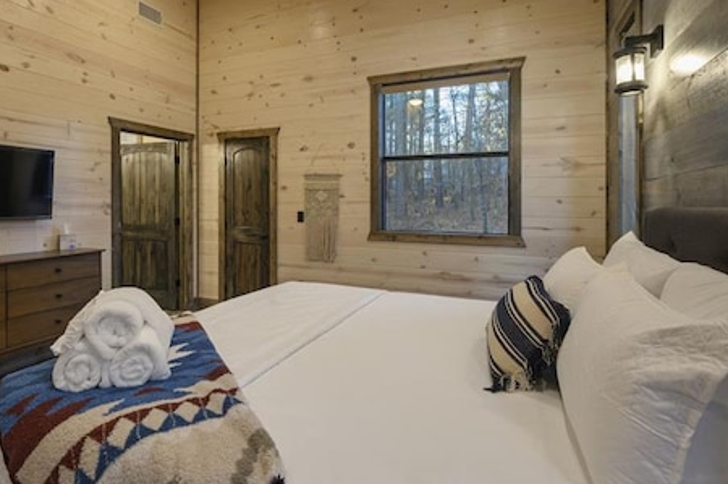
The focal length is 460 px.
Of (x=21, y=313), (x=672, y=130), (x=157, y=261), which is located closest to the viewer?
(x=672, y=130)

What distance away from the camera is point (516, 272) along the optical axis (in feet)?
13.0

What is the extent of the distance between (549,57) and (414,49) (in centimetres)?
111

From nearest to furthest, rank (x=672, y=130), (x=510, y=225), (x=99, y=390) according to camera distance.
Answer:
(x=99, y=390) → (x=672, y=130) → (x=510, y=225)

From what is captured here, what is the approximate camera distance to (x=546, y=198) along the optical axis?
3.85 meters

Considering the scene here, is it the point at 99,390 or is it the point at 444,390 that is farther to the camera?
the point at 444,390

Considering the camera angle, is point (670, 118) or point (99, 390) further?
point (670, 118)

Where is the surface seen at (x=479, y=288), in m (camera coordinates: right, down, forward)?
(0.97, 0.39, 4.08)

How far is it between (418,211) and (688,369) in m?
3.46

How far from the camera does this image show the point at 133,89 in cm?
410

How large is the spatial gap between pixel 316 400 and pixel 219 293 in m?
4.00

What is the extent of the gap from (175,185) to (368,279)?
242cm

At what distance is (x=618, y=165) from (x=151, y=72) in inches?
164

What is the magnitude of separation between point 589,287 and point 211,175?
4320 mm

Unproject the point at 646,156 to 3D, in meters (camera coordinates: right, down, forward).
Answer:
(1.46, -0.46, 2.52)

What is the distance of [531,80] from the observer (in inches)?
150

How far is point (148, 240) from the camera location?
5.14 meters

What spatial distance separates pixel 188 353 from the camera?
5.05ft

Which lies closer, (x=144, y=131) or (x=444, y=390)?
(x=444, y=390)

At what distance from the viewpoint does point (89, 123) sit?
371 centimetres

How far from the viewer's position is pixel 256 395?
1360 millimetres

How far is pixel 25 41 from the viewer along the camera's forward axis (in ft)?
10.3

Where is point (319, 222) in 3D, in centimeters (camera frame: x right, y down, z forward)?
(-45, -20, 452)
